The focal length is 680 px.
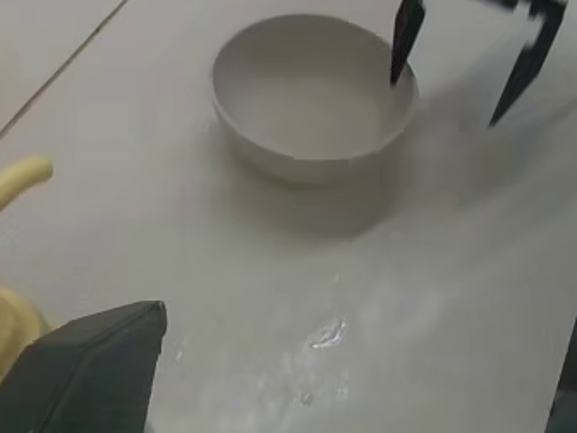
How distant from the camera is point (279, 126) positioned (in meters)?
0.431

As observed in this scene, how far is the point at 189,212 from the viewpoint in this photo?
40.2 centimetres

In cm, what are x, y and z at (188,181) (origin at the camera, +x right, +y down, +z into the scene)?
(-5.9, -2.0, 41.2)

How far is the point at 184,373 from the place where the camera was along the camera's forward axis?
0.351 metres

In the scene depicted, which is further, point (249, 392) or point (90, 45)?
point (90, 45)

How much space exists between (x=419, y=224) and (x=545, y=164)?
93mm

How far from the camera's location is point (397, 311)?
367mm

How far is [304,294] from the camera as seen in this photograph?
37.5cm

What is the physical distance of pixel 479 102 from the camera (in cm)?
44.0

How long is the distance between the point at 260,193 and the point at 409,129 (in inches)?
4.06

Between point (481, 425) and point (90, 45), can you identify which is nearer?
point (481, 425)

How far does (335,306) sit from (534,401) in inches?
4.60

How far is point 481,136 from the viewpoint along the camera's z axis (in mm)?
426

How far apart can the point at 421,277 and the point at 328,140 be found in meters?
0.107

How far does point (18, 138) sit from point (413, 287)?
0.250 m

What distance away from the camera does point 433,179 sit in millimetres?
411

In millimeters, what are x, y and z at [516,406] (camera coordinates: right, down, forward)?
(117, 98, 336)

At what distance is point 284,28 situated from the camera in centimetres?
45.1

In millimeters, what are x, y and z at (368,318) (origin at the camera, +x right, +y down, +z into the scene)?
(44, 56, 365)

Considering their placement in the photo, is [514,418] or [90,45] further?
[90,45]

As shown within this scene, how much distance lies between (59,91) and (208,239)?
14.3cm
